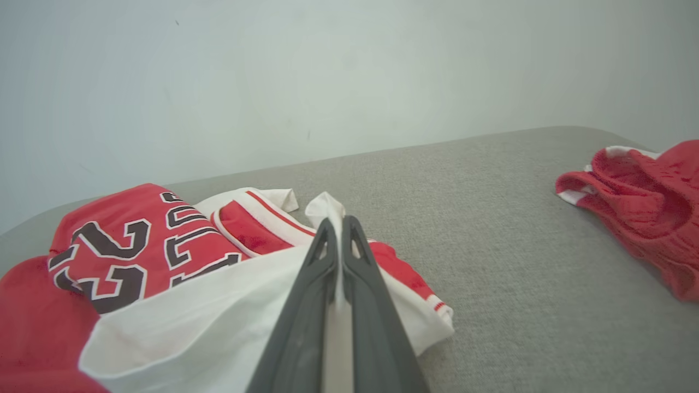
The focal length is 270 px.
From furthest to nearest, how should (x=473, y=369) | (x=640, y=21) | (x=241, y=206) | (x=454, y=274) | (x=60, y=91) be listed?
1. (x=60, y=91)
2. (x=640, y=21)
3. (x=241, y=206)
4. (x=454, y=274)
5. (x=473, y=369)

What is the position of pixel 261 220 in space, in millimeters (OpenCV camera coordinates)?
(-76, 3, 227)

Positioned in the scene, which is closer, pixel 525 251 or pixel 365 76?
pixel 525 251

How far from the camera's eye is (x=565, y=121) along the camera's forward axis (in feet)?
1.744

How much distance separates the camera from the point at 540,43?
18.29 inches

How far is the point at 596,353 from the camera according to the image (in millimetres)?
140

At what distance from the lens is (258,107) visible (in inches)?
21.71

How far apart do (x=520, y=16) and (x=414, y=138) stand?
26.6cm

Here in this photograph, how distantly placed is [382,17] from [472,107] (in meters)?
0.238

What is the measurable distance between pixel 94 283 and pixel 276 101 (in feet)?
1.501

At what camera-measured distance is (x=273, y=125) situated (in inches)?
22.46

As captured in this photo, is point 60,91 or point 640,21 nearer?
point 640,21

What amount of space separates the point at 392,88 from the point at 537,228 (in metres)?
0.405

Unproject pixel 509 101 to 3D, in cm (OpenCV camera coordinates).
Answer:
(31.0, -22.5, 52.0)

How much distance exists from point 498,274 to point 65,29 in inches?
32.71

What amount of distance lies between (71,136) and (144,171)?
0.595ft

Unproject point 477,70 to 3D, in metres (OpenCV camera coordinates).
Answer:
(0.235, -0.273, 0.495)

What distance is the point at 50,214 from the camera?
0.460 m

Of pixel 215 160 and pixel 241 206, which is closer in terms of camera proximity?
pixel 241 206

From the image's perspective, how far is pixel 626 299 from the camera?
159 millimetres

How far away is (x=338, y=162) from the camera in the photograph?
1.340 ft

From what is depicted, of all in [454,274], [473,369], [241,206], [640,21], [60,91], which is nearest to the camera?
[473,369]

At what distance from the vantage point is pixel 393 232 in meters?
0.240
